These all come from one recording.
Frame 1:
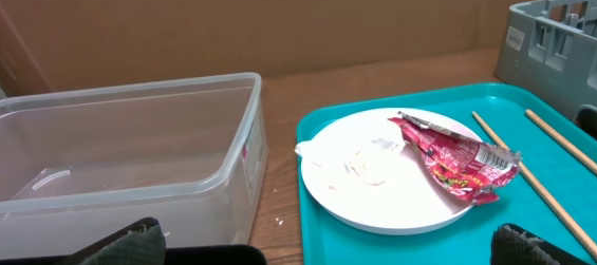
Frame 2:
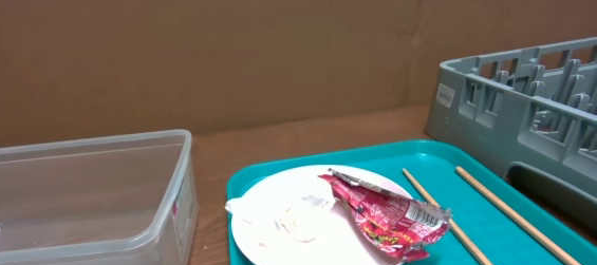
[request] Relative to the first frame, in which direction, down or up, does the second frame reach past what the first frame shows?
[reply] up
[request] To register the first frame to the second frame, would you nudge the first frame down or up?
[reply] down
